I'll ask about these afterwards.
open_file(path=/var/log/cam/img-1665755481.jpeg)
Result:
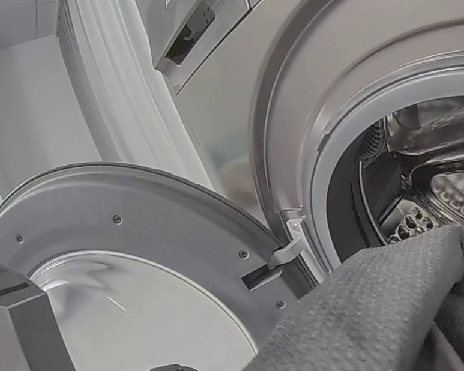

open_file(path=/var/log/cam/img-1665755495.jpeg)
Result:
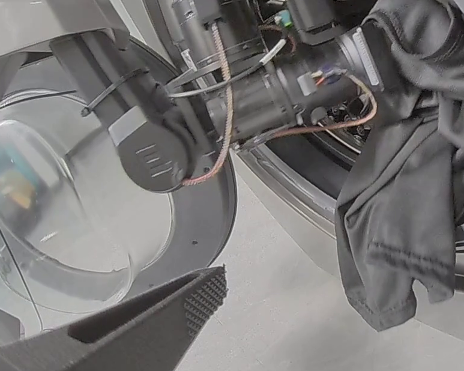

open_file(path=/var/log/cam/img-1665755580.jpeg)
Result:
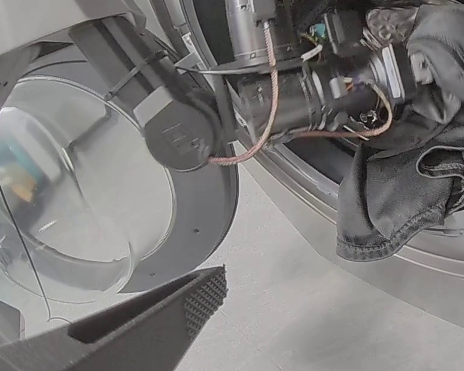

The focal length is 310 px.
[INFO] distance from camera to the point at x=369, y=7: 16.9 inches
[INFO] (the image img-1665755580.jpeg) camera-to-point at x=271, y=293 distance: 29.0 inches
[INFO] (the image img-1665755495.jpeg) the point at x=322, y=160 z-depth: 14.5 inches
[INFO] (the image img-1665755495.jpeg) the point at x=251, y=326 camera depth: 28.5 inches
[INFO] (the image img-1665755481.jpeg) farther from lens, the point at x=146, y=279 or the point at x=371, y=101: the point at x=146, y=279
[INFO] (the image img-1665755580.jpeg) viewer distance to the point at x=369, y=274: 20.4 inches
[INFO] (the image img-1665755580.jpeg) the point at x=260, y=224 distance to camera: 37.0 inches
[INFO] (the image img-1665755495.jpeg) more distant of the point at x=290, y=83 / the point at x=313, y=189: the point at x=313, y=189
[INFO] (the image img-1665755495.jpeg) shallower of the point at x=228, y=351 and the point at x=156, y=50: the point at x=156, y=50
